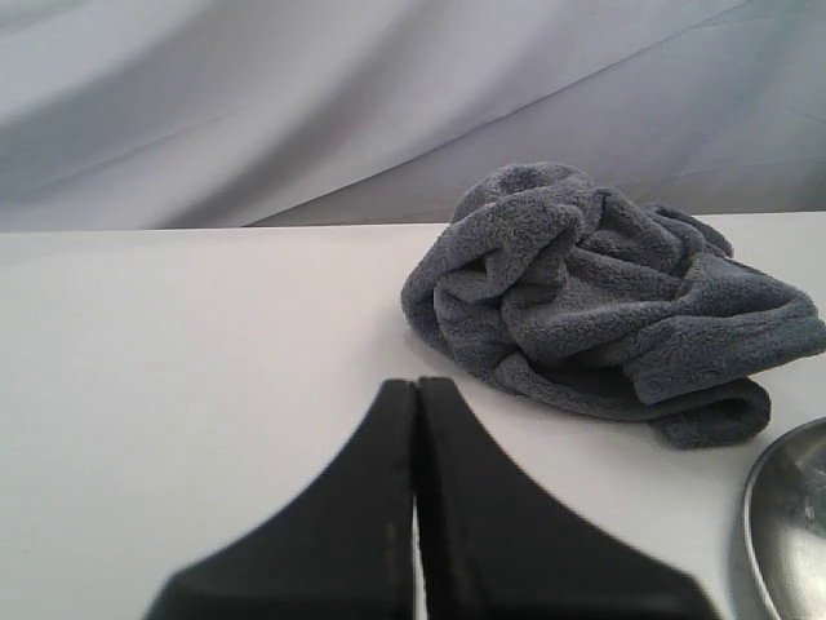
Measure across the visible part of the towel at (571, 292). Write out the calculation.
True size ≈ 22.0 cm
Opposite edges: (438, 238), (763, 371)
Size in pixels = √((763 − 438)² + (371 − 238)²) = 351 px
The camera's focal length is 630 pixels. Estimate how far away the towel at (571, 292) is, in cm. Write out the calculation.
Distance from the camera = focal length × true size ÷ size in pixels = 630 × 22.0 ÷ 351 = 39.5 cm
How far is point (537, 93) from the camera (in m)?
1.071
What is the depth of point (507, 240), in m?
0.406
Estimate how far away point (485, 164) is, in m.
1.123
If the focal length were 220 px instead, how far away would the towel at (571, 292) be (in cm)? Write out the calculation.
Distance from the camera = focal length × true size ÷ size in pixels = 220 × 22.0 ÷ 351 = 13.8 cm
